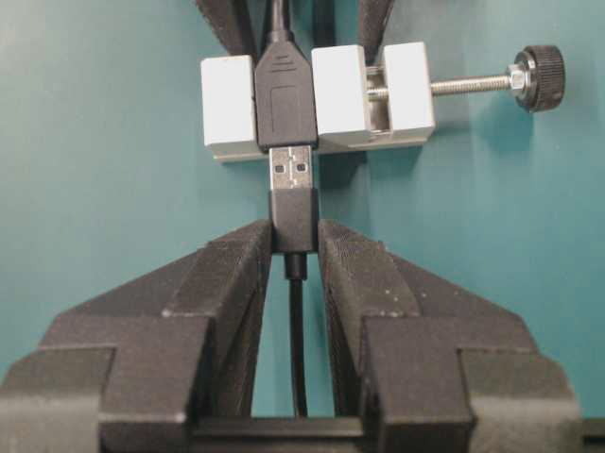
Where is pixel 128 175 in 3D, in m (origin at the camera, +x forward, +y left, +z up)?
(0.151, 0.042, 0.015)

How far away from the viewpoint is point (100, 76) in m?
0.156

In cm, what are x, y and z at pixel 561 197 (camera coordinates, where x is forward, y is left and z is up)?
(14.6, -6.2, 0.9)

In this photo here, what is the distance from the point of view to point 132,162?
15.1cm

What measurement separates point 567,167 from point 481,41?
3.8 cm

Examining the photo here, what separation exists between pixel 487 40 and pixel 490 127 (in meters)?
0.022

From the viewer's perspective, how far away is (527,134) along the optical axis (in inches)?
5.92

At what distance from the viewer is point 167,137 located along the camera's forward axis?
152 millimetres

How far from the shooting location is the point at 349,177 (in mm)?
154

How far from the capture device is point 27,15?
0.160 metres

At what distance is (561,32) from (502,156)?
35 millimetres

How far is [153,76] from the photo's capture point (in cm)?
15.4

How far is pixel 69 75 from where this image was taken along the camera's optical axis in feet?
0.514

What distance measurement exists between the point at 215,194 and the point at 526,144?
0.252ft
